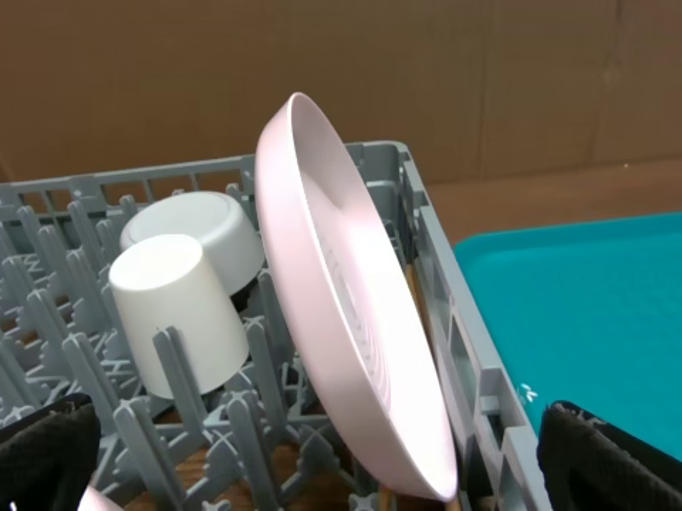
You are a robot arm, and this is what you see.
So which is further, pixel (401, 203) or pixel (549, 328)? Pixel (401, 203).
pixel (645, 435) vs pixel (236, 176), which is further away Pixel (236, 176).
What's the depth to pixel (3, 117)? 55.1 centimeters.
